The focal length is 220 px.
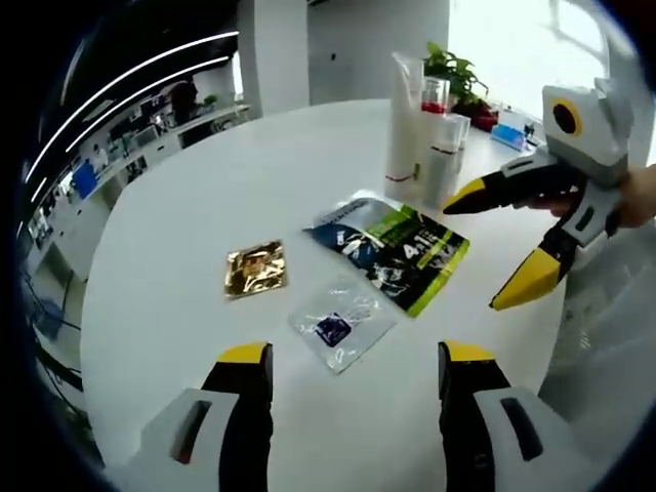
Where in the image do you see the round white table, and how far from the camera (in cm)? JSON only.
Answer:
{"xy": [205, 205], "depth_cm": 29.3}

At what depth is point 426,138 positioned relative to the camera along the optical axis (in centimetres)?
22.3

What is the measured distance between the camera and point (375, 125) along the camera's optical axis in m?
0.574

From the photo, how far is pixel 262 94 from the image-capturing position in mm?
1854

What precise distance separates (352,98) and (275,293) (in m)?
3.096

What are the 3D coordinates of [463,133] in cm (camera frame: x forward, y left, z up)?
(20.1, -13.4, 14.0)

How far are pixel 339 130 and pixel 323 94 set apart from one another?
113.28 inches

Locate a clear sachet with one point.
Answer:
(341, 320)

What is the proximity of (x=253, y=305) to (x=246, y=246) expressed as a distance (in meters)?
0.080

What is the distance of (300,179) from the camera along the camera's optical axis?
32.5 cm

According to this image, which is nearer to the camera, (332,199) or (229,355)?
(229,355)

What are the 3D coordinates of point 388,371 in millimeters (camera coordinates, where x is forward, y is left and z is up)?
(136, -28, -84)

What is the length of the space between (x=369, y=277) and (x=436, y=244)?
3.27 inches

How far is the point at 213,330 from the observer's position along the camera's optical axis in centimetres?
15.5

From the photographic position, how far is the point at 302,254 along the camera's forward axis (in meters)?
0.214

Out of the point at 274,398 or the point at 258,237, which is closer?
the point at 274,398

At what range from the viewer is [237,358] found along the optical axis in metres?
0.084

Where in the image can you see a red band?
[435,101]

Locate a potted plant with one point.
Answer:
[455,73]

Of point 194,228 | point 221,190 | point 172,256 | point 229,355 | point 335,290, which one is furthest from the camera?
point 221,190

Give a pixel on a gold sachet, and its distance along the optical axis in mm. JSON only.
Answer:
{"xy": [254, 269], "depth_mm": 202}

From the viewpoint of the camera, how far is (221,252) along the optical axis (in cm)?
21.9
